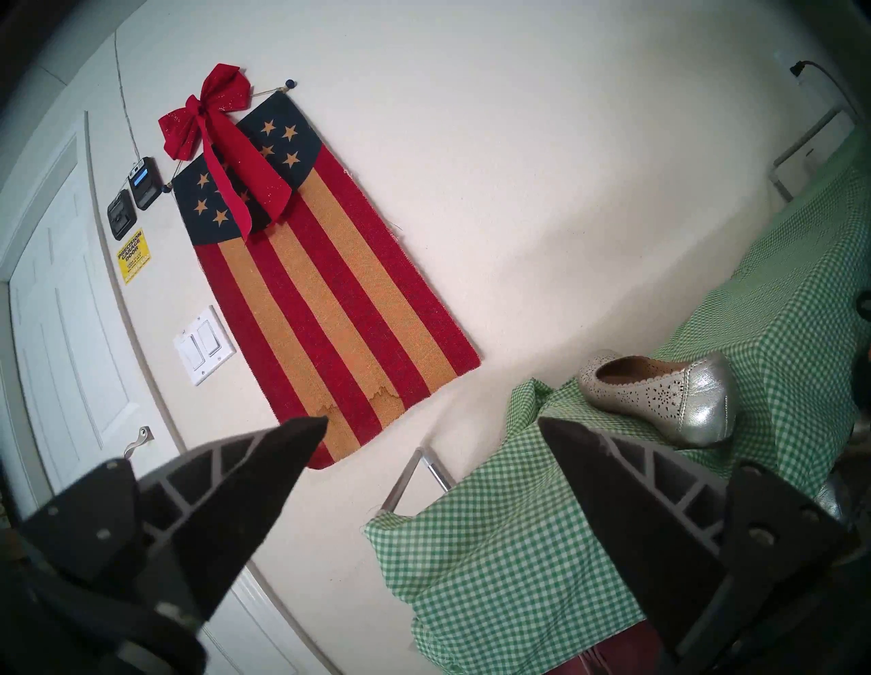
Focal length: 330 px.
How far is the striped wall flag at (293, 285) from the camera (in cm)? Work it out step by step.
True size ~ 33.5 cm
Endpoints: (231, 329), (384, 223)
Size in pixels = sqrt((384 - 231)**2 + (329 - 223)**2) = 186 px
Depth = focal length * true size / size in pixels = 330 * 33.5 / 186 = 59.4 cm
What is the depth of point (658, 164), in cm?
51.8
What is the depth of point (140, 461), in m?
0.61
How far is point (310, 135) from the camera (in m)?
0.60
